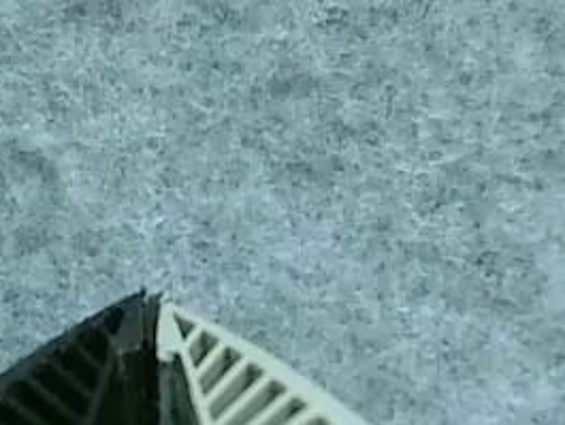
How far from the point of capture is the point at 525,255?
0.456ft

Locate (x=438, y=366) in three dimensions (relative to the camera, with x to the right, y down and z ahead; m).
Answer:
(0.022, 0.021, 0.137)

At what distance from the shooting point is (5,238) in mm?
133

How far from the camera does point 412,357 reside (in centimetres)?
13.7

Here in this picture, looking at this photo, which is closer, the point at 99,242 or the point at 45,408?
the point at 45,408

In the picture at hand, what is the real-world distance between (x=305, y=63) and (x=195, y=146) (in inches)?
0.78

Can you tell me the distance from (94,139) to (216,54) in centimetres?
2.1

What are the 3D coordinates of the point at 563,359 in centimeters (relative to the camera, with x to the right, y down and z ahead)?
(3.9, 2.0, 13.8)

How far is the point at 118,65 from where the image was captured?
13.6cm

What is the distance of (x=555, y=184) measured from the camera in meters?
0.140

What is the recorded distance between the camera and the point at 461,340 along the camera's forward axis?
137 millimetres

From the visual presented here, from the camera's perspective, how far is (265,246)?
136mm

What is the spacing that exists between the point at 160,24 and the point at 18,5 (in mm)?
21

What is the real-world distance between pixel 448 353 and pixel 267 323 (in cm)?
2.6

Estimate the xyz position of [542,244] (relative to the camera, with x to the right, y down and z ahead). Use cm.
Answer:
(3.6, 0.4, 13.9)

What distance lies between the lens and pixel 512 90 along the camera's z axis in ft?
0.460

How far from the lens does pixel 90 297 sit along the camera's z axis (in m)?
0.133

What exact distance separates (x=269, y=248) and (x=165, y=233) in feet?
0.049

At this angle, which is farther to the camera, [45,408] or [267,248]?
[267,248]

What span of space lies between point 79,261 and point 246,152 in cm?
2.8
